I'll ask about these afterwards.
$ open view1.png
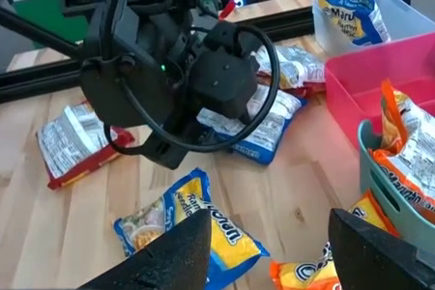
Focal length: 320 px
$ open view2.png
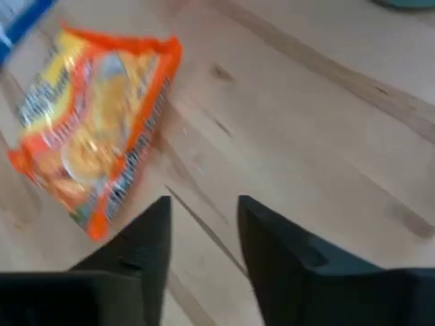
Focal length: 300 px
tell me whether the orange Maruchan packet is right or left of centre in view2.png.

left

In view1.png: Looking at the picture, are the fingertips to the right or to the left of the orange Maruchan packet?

left

